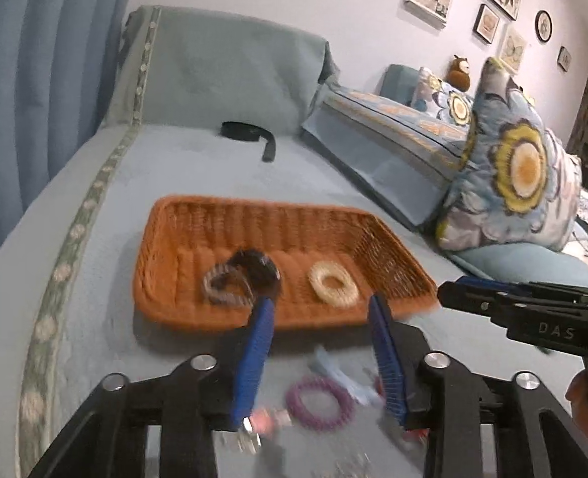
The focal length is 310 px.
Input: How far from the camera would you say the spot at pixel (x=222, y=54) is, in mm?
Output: 947 millimetres, roughly.
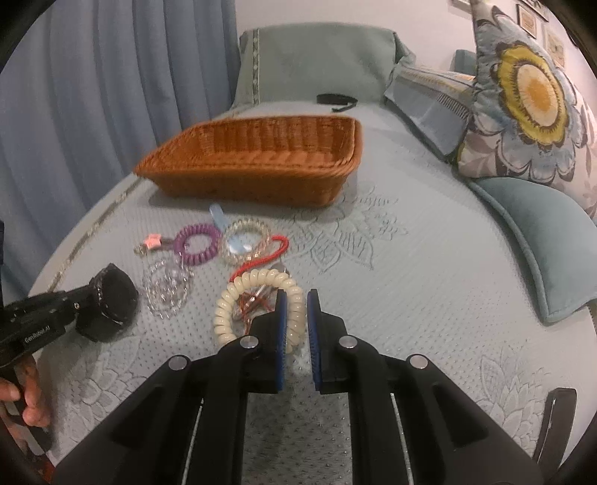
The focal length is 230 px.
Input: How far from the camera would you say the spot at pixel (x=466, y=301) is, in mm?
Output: 158 millimetres, roughly.
